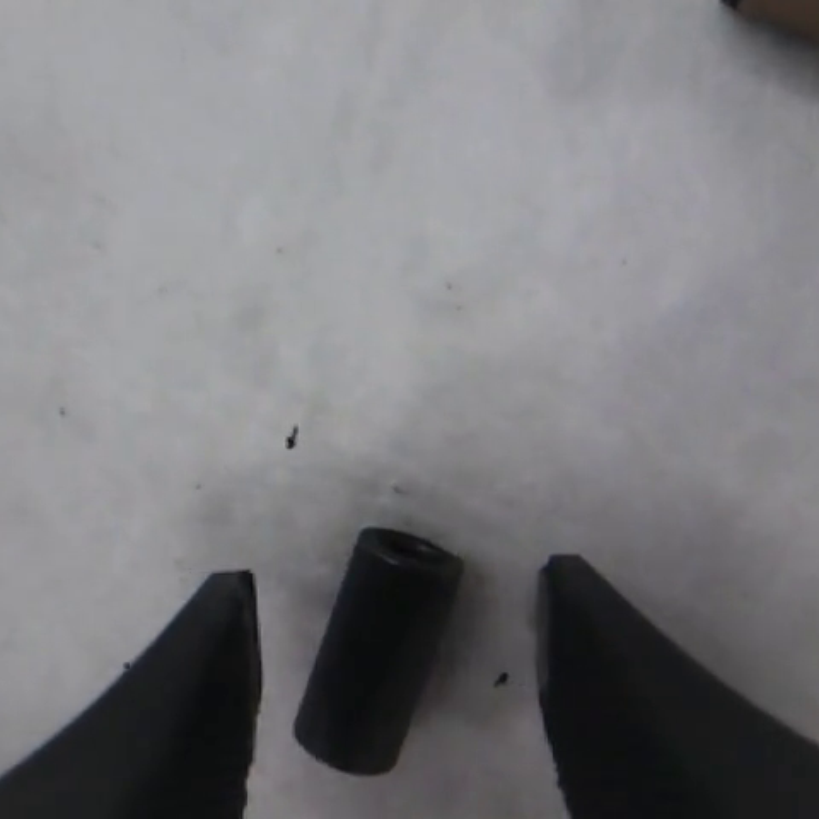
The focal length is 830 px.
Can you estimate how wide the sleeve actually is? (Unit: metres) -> 0.017 meters
